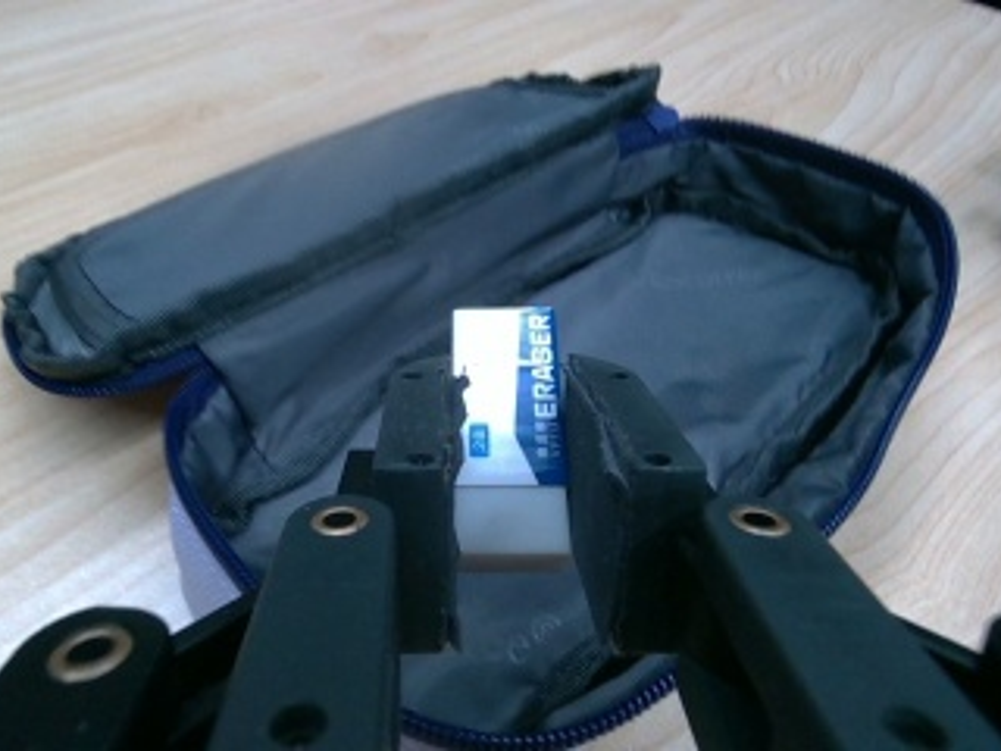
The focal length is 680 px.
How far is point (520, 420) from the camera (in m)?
0.10
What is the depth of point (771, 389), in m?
0.19
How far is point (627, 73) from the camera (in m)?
0.23
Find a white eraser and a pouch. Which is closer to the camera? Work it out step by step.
White eraser: pixel (511, 527), depth ≈ 9.1 cm
Pouch: pixel (736, 258), depth ≈ 23.0 cm
Comparison: 9.1 < 23.0
Answer: white eraser
